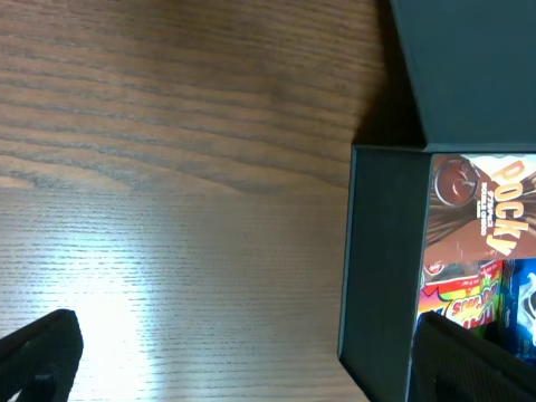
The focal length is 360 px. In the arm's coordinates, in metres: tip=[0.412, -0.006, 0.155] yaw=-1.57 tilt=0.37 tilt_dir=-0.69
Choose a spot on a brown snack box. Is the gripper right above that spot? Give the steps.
Brown snack box: at (505, 213)
Going straight down, the gripper lands at: (186, 210)
Error right in the picture ≈ 0.207 m
Error up in the picture ≈ 0.002 m
Picture right, in the arm's axes = (cos(yaw), sin(yaw)) = (cos(-1.57), sin(-1.57)) = (0.001, -1.000)
Picture up, in the arm's axes = (-sin(yaw), cos(yaw)) = (1.000, 0.001)
Move = error right * picture right + error up * picture up = 0.207 * (0.001, -1.000) + 0.002 * (1.000, 0.001) = (0.002, -0.207) m
Goal = tip + move = (0.412, -0.006) + (0.002, -0.207) = (0.414, -0.213) m
Length of the move = sqrt(0.002^2 + (-0.207)^2) = 0.207 m
Lined up (within 0.02 m)? 0.207 >= 0.02, so no
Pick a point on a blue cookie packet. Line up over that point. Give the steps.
Blue cookie packet: at (535, 277)
Going straight down, the gripper lands at: (186, 210)
Error right in the picture ≈ 0.266 m
Error up in the picture ≈ -0.055 m
Picture right, in the arm's axes = (cos(yaw), sin(yaw)) = (cos(-1.57), sin(-1.57)) = (0.001, -1.000)
Picture up, in the arm's axes = (-sin(yaw), cos(yaw)) = (1.000, 0.001)
Move = error right * picture right + error up * picture up = 0.266 * (0.001, -1.000) + (-0.055) * (1.000, 0.001) = (-0.055, -0.266) m
Goal = tip + move = (0.412, -0.006) + (-0.055, -0.266) = (0.357, -0.272) m
Length of the move = sqrt((-0.055)^2 + (-0.266)^2) = 0.272 m
Lined up before the move (within 0.02 m)? 0.272 >= 0.02, so no
